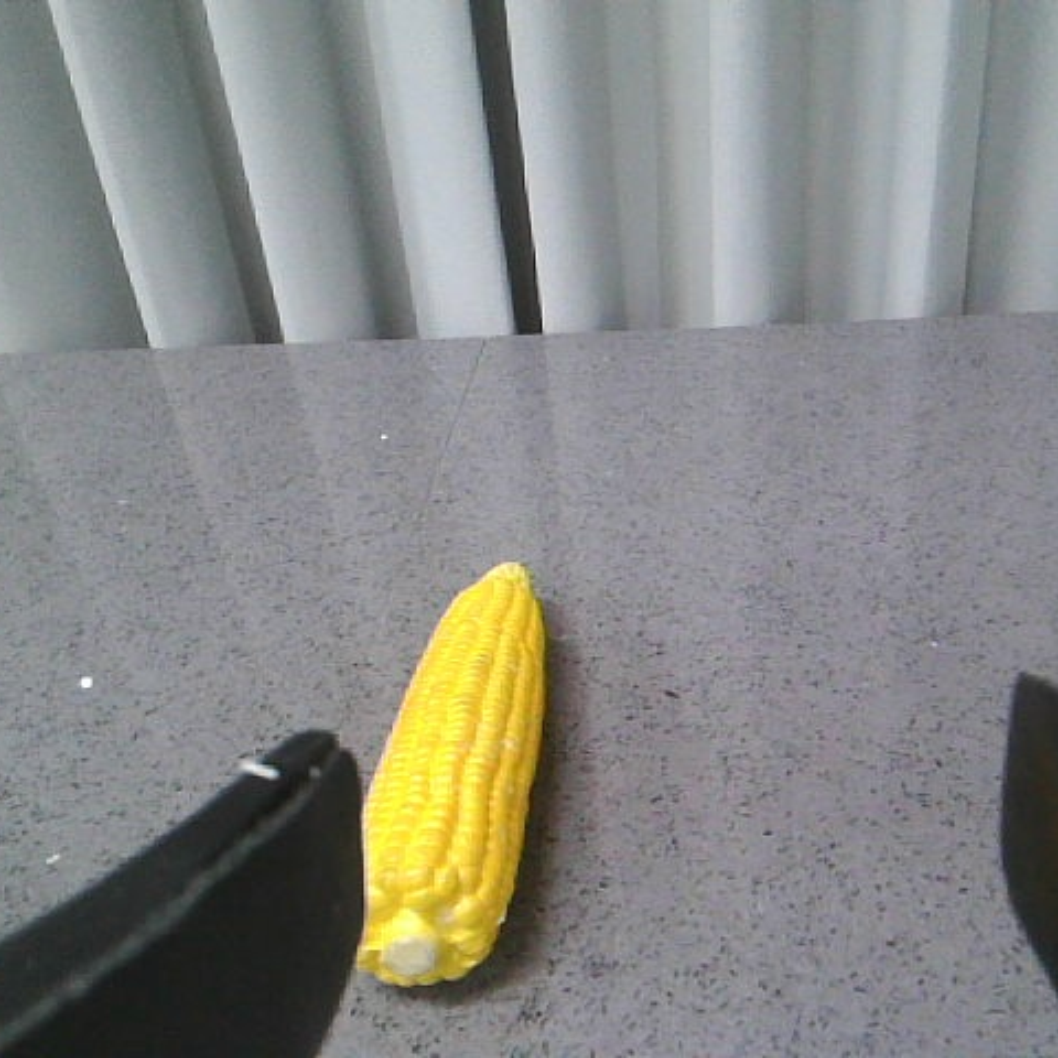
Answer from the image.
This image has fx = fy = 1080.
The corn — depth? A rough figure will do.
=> The camera is 30 cm from the corn.
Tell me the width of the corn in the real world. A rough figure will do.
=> Just about 4 cm.
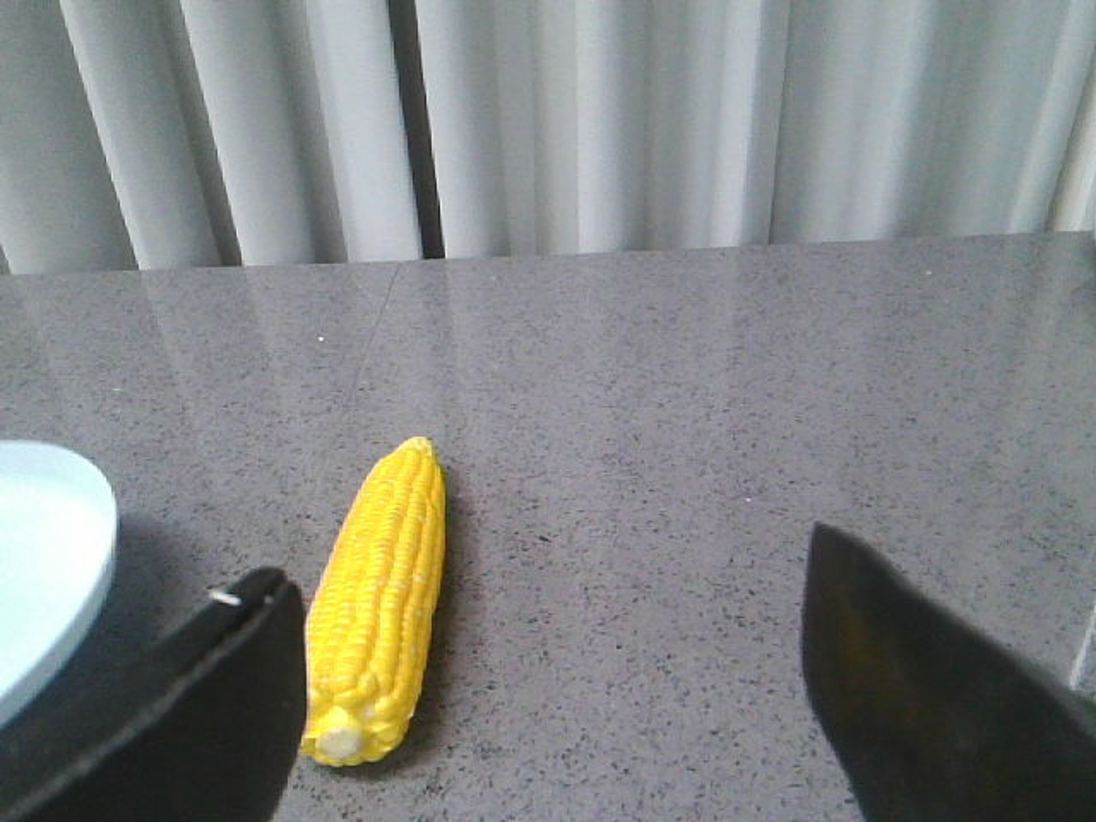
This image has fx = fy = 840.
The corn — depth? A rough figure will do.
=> The camera is 30 cm from the corn.
